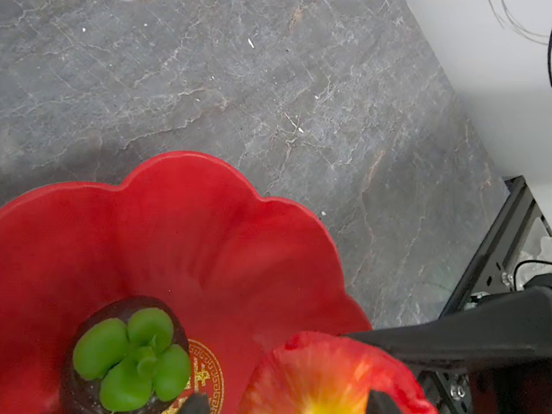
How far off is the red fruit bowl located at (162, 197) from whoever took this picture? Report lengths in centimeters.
I'd estimate 23.2 cm.
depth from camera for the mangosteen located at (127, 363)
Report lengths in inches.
Looks like 6.9 in.
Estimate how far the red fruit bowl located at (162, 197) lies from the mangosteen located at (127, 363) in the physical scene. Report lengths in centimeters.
Close to 9.1 cm.
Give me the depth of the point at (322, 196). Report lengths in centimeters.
It's about 35.5 cm away.
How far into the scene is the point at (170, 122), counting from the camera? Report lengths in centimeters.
Around 28.8 cm.
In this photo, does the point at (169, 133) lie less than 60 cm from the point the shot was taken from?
Yes.
